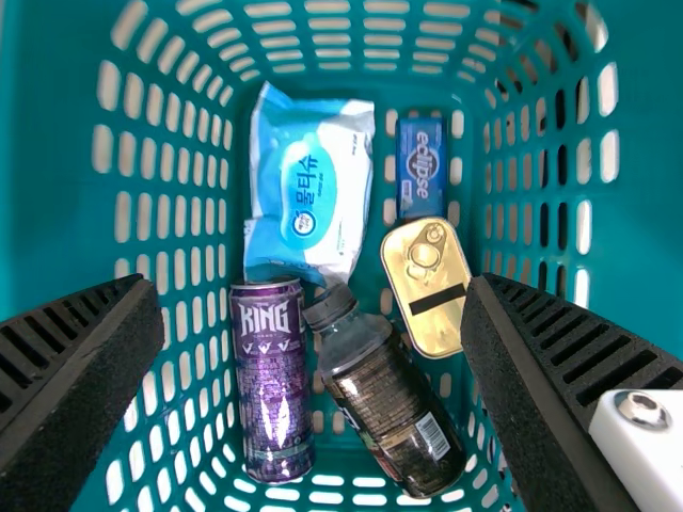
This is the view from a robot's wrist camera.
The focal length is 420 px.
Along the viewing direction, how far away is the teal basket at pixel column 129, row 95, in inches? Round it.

8 inches.

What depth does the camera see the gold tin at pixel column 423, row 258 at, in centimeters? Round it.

About 30 centimeters.

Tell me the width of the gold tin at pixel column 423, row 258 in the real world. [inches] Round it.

I'd say 2 inches.

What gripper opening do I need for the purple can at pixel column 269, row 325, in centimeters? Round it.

roughly 5 centimeters

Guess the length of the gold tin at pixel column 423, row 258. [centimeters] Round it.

10 centimeters or so.

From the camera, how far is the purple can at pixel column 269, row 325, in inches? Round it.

That's 12 inches.

